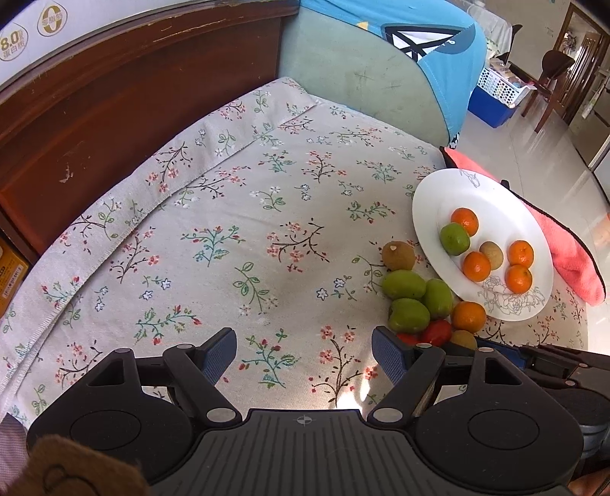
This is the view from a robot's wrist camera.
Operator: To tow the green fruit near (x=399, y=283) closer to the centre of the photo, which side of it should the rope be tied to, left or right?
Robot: left
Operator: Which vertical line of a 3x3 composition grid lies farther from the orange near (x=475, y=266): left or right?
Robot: left
